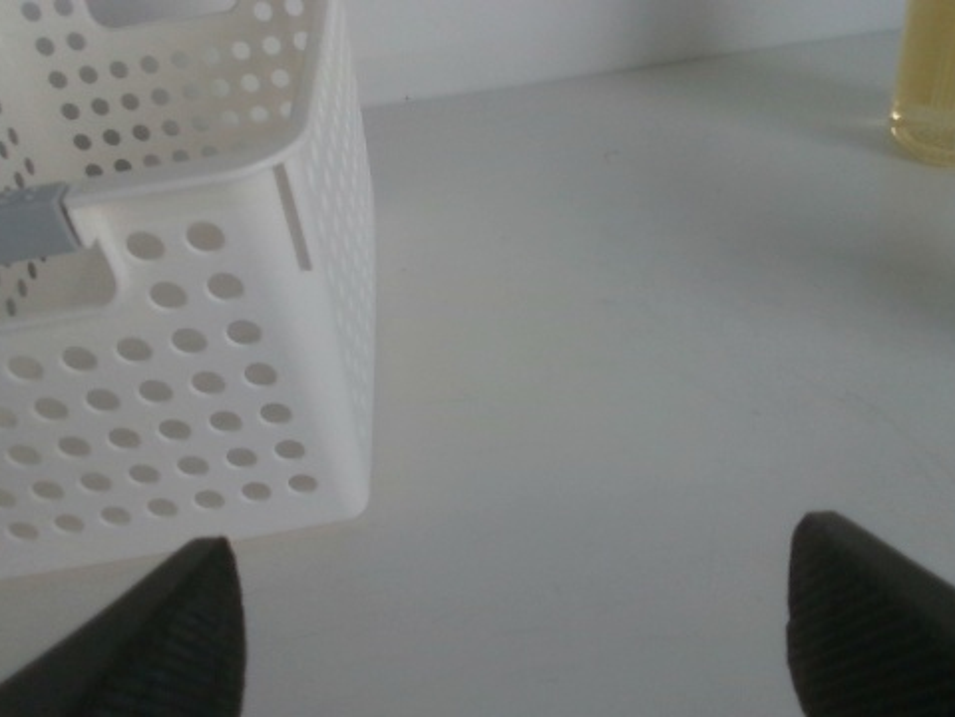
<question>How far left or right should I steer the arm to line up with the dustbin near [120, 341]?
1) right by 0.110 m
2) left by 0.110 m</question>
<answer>2)</answer>
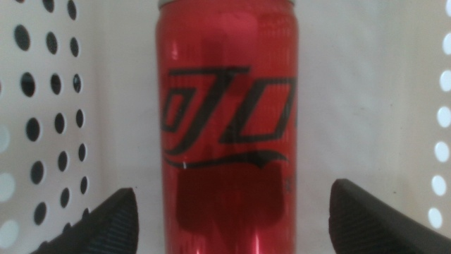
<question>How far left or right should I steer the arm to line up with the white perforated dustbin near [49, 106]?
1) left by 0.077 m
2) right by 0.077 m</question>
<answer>1)</answer>
